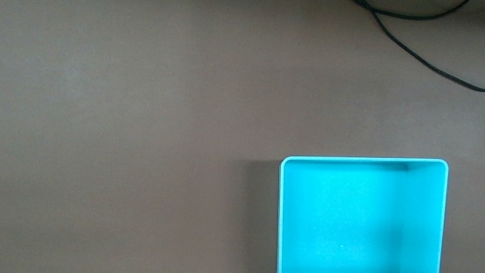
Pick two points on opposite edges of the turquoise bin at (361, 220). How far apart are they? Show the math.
Physical span ≈ 24.6 cm
Edges: (278, 261), (439, 266)
Apparent span = √((439 − 278)² + (266 − 261)²) = 161 px
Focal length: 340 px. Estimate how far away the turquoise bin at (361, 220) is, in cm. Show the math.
Depth = focal length × physical span / apparent span = 340 × 24.6 / 161 = 52.0 cm
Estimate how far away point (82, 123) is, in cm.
53.6
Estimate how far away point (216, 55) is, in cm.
53.6
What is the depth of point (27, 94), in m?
0.527
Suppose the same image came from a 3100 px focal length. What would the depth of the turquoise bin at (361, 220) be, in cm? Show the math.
Depth = focal length × physical span / apparent span = 3100 × 24.6 / 161 = 473.7 cm
